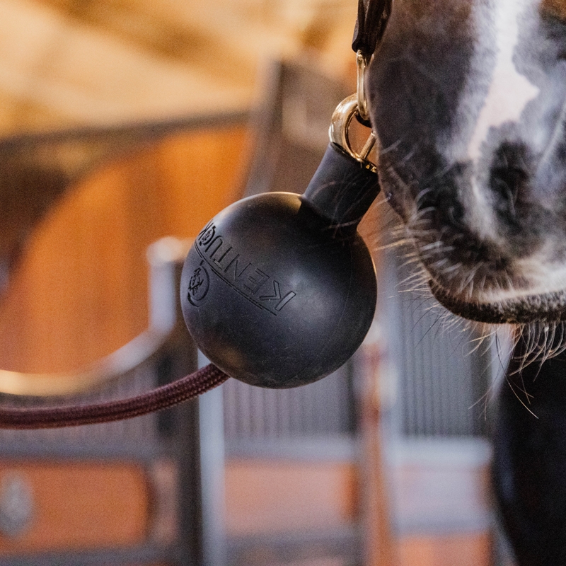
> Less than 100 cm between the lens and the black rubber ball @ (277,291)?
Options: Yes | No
Yes
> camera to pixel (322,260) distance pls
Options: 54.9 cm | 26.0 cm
54.9 cm
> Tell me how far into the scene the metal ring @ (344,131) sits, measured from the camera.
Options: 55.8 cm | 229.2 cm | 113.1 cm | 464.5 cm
55.8 cm
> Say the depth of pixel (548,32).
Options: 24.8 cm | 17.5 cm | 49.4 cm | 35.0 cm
49.4 cm
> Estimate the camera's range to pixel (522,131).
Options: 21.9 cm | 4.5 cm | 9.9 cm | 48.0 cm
48.0 cm
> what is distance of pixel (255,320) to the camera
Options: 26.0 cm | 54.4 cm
54.4 cm
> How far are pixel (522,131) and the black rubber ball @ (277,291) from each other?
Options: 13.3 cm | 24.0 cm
13.3 cm
